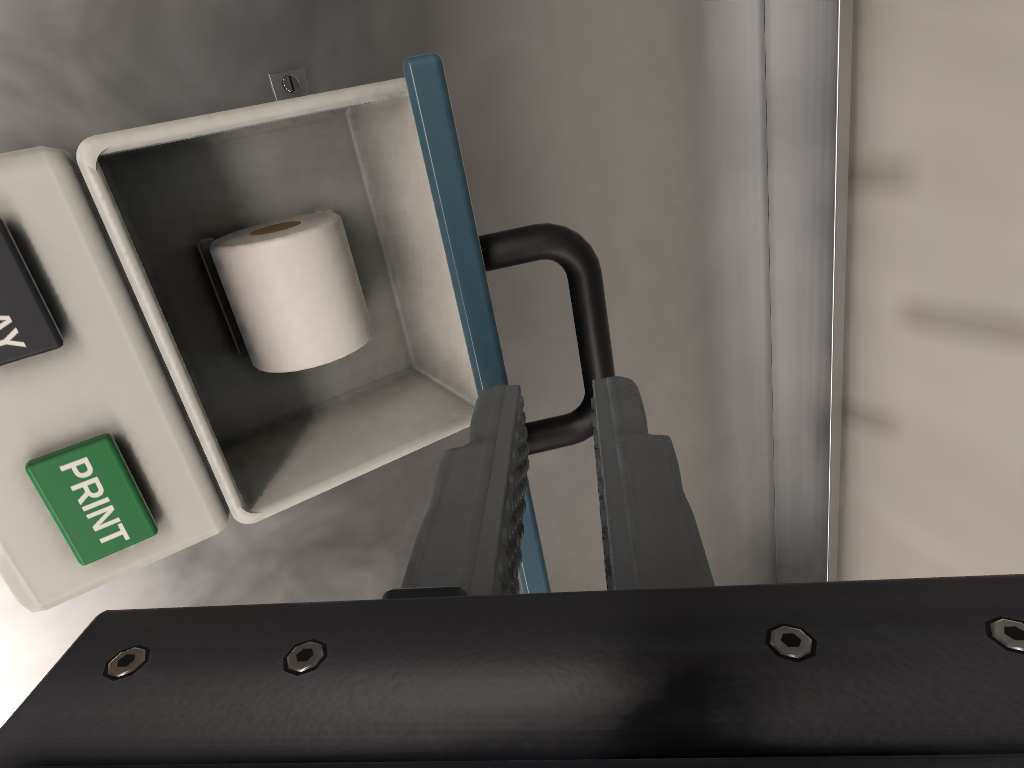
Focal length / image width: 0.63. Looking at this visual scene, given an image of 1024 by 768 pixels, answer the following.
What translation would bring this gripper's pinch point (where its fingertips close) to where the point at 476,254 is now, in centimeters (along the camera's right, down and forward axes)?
(-2.1, -4.0, 0.0)

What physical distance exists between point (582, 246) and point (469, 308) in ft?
0.122

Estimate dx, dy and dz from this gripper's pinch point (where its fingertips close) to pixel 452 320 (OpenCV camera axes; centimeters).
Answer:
(-4.1, -3.9, 16.0)

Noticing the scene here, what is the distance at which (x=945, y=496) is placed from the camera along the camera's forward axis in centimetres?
51.2

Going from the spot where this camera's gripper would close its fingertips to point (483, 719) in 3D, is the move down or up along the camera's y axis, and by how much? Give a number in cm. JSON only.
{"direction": "down", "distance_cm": 2.3}

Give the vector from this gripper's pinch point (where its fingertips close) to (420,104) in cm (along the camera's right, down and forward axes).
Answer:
(-3.2, -7.1, -1.5)

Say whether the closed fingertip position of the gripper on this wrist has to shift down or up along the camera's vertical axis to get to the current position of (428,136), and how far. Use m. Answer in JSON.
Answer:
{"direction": "up", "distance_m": 0.065}

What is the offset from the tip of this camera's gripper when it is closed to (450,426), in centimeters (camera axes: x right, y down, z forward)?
(-4.2, 1.3, 16.0)

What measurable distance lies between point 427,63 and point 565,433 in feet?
0.357

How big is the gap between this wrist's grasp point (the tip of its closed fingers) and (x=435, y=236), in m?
0.166

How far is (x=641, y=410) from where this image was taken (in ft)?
0.465

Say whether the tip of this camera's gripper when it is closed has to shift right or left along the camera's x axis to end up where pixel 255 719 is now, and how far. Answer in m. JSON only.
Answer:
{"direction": "left", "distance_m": 0.037}

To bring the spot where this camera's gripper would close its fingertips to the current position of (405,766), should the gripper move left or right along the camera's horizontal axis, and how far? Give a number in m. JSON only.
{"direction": "left", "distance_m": 0.021}

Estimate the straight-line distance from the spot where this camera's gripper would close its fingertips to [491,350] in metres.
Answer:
0.026

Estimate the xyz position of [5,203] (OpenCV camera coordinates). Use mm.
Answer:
(-162, -58, 212)

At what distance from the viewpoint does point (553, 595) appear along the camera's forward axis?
7.5cm

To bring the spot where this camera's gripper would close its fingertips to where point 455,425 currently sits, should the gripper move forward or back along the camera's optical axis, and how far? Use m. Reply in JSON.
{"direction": "forward", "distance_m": 0.161}

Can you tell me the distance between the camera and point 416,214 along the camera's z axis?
12.30 inches

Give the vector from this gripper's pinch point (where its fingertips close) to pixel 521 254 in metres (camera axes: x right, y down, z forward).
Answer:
(-0.009, -0.043, 0.015)

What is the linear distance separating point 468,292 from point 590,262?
0.122ft
